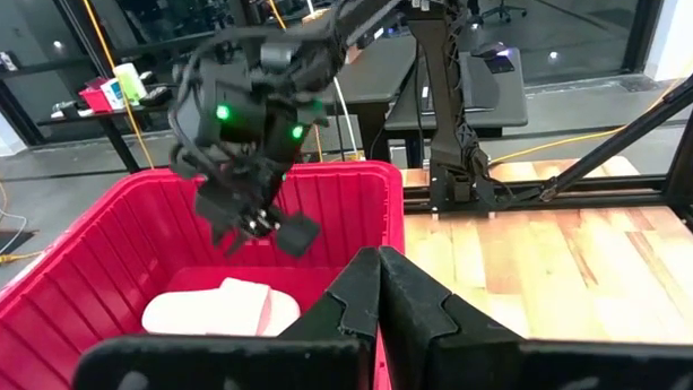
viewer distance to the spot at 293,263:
66.1 cm
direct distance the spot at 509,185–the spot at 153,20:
424.5 cm
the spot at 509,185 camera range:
75.3 cm
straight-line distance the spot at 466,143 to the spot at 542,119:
284.2 cm
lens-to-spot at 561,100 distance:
329.6 cm
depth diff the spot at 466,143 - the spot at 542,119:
-240.4 cm
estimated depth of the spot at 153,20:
379.2 cm
